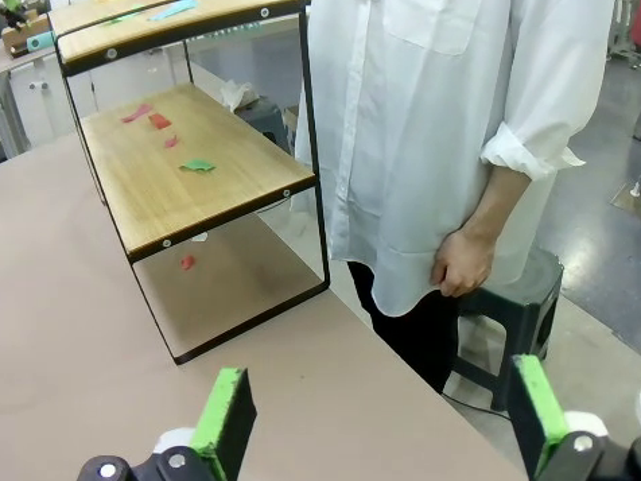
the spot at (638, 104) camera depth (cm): 295
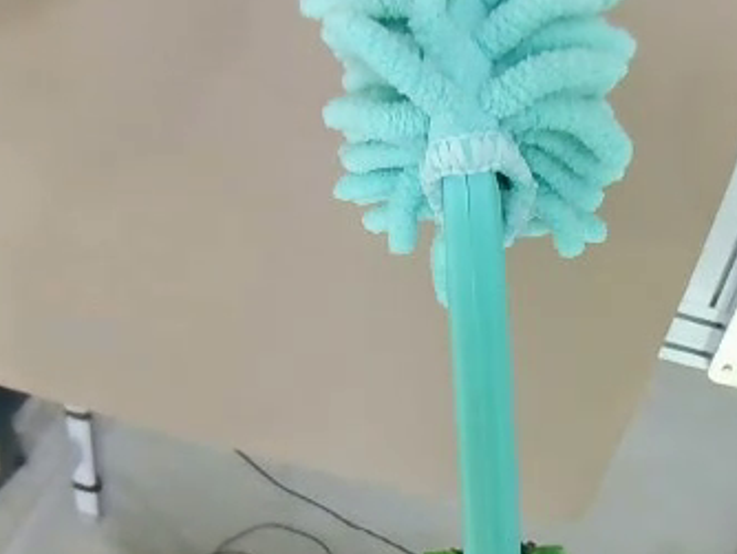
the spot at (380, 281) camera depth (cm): 51
